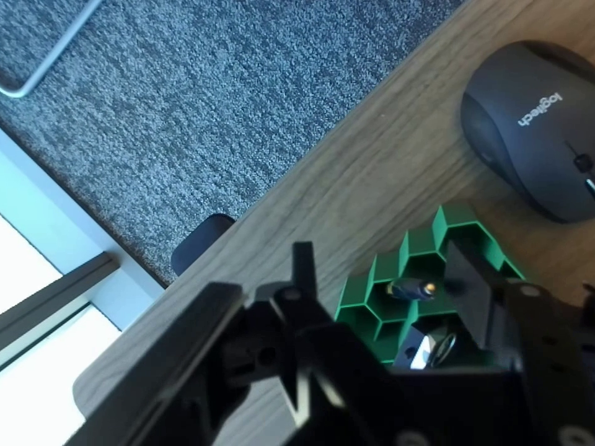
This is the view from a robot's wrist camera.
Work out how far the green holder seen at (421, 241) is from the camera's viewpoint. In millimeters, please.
255 millimeters
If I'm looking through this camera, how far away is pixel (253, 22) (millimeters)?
983 millimeters
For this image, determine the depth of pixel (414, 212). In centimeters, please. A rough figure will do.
28 centimeters
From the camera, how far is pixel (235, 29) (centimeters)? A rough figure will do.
100 centimeters
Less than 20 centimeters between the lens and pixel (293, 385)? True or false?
true
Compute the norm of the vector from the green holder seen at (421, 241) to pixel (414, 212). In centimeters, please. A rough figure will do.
3 centimeters
